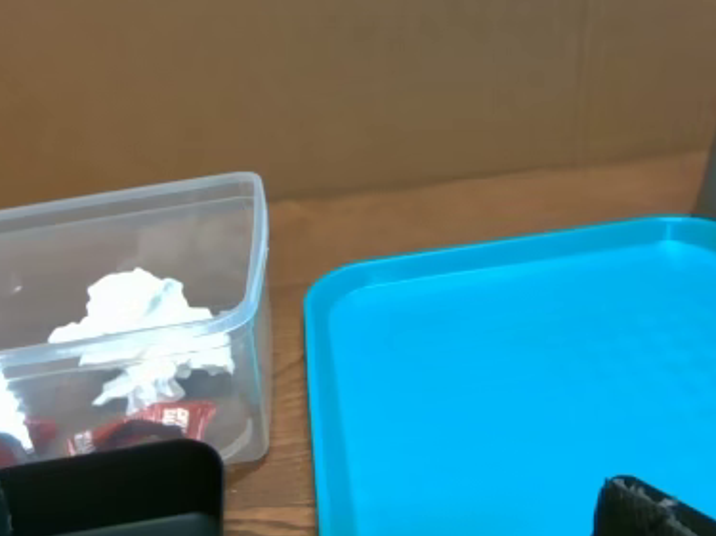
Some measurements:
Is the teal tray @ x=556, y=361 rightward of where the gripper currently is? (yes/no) Yes
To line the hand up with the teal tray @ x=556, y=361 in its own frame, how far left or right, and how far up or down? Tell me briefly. Shift 5.7 in right and 4.9 in down.
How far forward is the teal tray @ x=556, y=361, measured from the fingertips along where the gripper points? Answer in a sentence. The fingertips would draw level with the teal tray @ x=556, y=361 after a forward move of 8.9 in.
